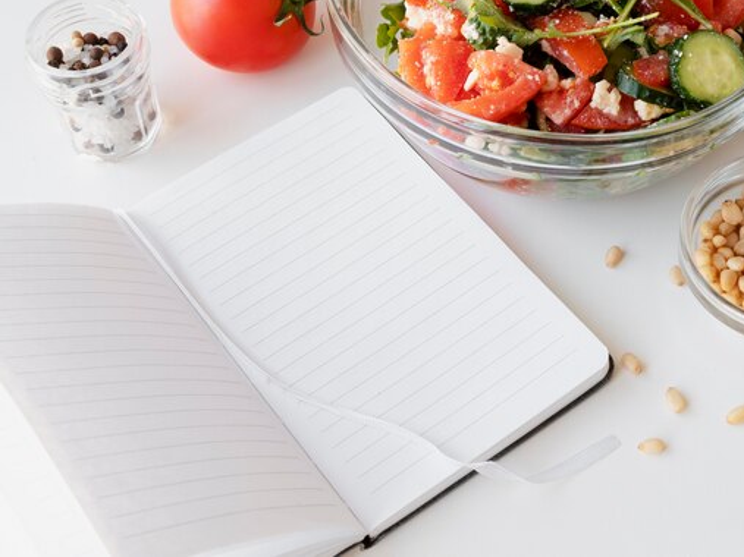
Question: What's the actual width across the blank lined page near <369, 301> in meters?
Answer: 0.119

Question: Before I pick it up, is the tomato slice near <505, 94> wider than 0.08m? True or false?
Answer: False

Question: distance camera the cucumber slice near <708, 68>
Use meters.
Answer: 0.748

Question: What is the distance between the camera and the tomato slice near <505, 94> in meters?
Answer: 0.736

